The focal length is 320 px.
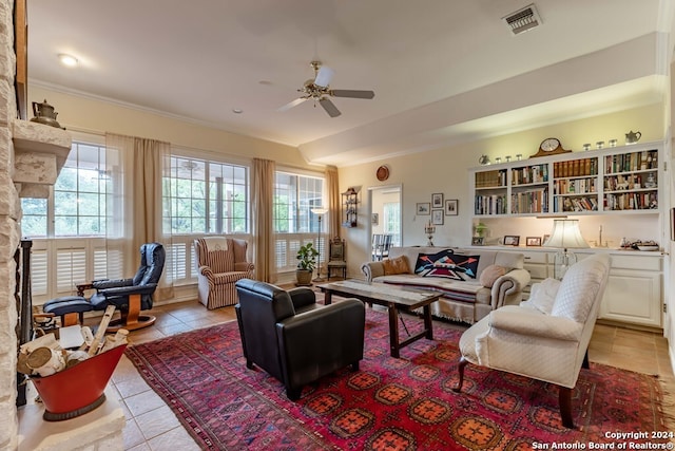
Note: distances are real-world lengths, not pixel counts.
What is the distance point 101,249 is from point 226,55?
10.3 ft

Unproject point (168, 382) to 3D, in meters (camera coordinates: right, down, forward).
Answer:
(-1.32, 1.23, 2.46)

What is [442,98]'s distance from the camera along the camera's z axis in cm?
441

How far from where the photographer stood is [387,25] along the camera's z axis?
2.79 m

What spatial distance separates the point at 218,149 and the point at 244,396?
4.35 meters

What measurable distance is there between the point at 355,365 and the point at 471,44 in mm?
3160

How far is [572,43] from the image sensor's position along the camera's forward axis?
303cm

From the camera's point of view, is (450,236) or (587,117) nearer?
(587,117)

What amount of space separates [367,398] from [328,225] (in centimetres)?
524

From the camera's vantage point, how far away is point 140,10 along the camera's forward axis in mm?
2588

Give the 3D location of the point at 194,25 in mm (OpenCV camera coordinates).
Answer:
(-1267, -1768, 2795)

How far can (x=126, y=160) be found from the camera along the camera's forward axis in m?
4.45

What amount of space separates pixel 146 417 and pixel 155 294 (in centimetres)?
308

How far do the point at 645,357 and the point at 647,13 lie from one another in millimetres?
2968

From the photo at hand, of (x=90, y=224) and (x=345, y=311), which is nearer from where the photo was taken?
(x=345, y=311)

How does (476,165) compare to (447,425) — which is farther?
(476,165)

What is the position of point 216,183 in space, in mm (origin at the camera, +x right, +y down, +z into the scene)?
(-2141, -748, 5586)

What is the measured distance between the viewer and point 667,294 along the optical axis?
316cm

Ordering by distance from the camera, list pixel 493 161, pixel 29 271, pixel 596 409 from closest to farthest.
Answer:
pixel 29 271
pixel 596 409
pixel 493 161

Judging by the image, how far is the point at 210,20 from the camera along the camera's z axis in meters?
2.73

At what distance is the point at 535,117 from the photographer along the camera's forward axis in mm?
4199

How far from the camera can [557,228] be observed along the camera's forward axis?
3.48 metres

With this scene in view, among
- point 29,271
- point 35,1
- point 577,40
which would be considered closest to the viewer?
point 29,271
